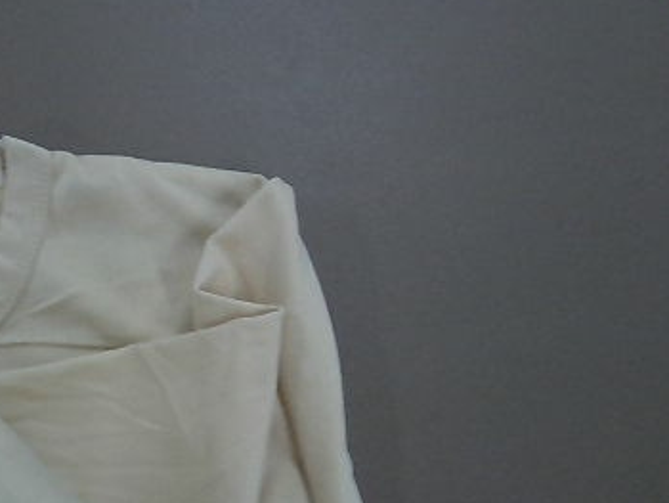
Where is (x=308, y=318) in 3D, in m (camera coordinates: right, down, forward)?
(-0.010, 0.025, 0.334)

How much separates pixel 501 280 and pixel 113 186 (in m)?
0.16

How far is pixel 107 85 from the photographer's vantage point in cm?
36.3

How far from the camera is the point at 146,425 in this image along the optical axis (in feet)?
1.06

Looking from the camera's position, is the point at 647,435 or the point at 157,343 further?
the point at 647,435

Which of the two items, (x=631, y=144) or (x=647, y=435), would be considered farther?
(x=631, y=144)

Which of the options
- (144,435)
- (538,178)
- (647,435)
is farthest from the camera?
(538,178)

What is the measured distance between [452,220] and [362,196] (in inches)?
1.50

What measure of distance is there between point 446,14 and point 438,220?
3.82 inches

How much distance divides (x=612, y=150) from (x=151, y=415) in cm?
22.4

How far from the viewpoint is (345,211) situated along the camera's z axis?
0.36 meters

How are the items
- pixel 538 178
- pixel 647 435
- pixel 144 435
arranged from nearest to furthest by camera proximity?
pixel 144 435 < pixel 647 435 < pixel 538 178

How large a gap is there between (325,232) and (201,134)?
65mm

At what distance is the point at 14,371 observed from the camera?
31.9 cm

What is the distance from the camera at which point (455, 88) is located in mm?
392

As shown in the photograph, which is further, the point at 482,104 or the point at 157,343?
the point at 482,104

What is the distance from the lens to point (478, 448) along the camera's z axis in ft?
1.13

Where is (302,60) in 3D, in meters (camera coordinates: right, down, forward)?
(-0.014, -0.081, 0.383)

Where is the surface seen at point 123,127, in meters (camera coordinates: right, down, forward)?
(-0.086, -0.051, 0.359)

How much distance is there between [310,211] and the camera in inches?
14.27

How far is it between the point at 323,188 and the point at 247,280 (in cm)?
5.2

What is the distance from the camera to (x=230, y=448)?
31.8cm

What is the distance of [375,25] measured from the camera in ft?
1.29
